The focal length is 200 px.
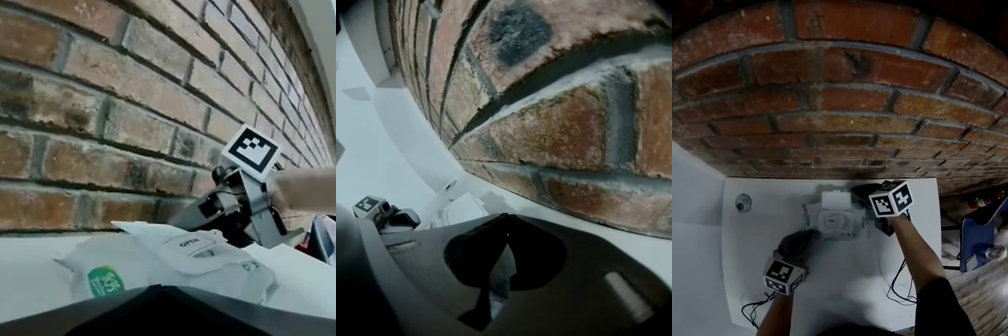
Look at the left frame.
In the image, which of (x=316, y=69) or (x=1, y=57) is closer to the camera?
(x=1, y=57)

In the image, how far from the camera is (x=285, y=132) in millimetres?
620

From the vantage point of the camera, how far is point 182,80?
30.2 cm

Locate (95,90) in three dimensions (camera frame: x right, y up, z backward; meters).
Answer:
(-0.084, 0.092, -0.221)

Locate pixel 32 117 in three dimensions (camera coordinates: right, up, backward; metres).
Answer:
(-0.139, 0.055, -0.182)

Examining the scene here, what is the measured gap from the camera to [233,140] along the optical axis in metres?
0.260

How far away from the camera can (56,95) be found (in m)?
0.193

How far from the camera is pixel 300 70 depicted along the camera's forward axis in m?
0.640

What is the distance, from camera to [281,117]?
577mm

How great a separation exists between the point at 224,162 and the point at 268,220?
0.099 meters

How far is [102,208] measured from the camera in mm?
253

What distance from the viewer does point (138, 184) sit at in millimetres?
285

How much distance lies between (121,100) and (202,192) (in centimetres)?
23.3

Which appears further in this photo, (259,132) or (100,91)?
(259,132)

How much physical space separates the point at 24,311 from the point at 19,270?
0.049 meters

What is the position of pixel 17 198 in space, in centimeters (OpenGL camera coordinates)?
(-16.3, -2.9, -18.2)

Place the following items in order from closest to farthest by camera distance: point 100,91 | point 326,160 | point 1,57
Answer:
point 1,57
point 100,91
point 326,160

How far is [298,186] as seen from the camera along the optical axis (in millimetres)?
251

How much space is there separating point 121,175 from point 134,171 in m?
0.021

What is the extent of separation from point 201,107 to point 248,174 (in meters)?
0.157

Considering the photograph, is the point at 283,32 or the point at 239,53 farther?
the point at 283,32

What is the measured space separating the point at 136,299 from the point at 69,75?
0.223m

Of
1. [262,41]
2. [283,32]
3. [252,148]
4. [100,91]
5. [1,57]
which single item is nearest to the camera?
[1,57]
